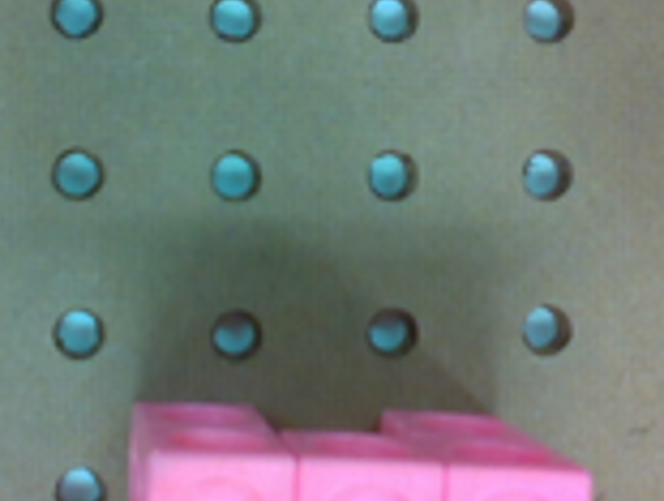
Roughly how far is the point at <87, 10> from the point at <520, 421> in the actual scene (inches)? Just the number. 3.8
Is the point at <134, 62> less than 4 inches from the camera? Answer yes or no. No.
the depth at the point at <520, 421> (inches)? Just the number. 8.6
From the camera, how far is the point at <263, 374> (inches)? Just the number. 8.3
Distance from camera to the point at <87, 10>: does it exceed 20 inches? Answer yes or no. No.
